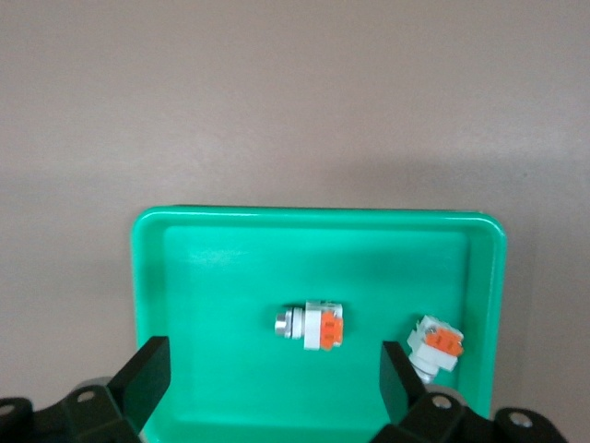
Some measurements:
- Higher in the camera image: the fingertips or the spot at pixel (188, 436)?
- The fingertips.
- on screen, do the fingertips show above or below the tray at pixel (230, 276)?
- Below.
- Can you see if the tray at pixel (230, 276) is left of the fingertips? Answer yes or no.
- Yes.
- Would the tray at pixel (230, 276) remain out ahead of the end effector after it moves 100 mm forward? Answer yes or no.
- Yes.
